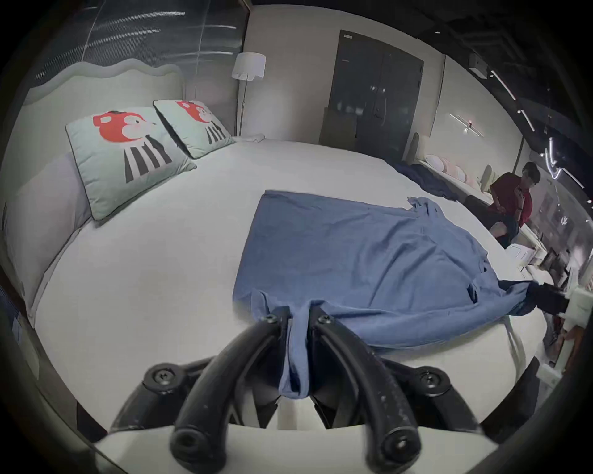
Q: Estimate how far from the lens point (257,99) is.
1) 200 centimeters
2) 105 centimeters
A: 1) 200 centimeters
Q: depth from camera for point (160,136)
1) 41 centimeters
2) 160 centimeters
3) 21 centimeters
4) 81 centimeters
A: 1) 41 centimeters
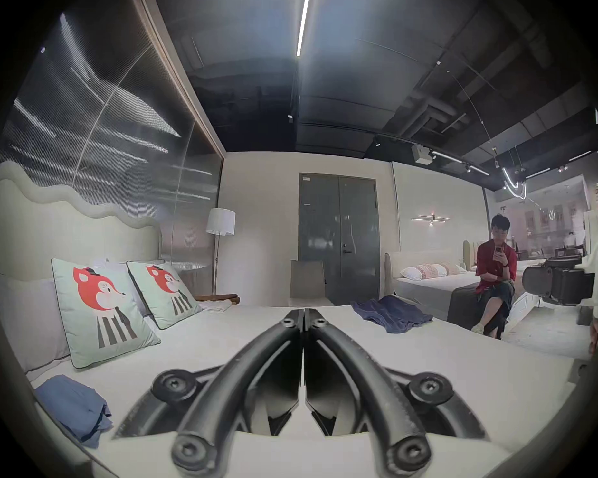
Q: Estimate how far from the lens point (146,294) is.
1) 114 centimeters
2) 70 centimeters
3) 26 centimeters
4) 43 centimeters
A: 2) 70 centimeters
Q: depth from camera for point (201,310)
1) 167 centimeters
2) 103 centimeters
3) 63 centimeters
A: 2) 103 centimeters
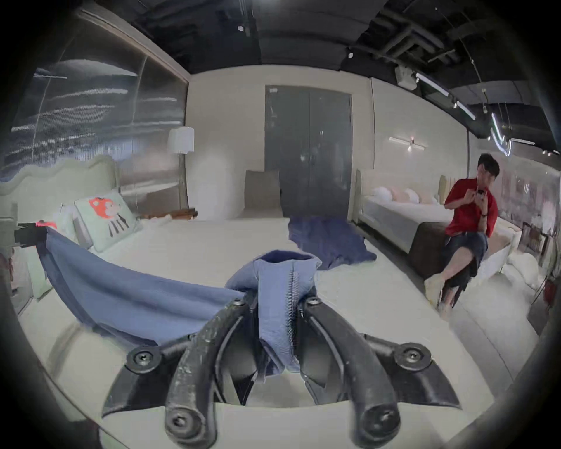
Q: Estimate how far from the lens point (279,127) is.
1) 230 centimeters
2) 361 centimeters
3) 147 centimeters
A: 1) 230 centimeters
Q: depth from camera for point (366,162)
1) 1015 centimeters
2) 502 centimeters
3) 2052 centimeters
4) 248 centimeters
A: 4) 248 centimeters
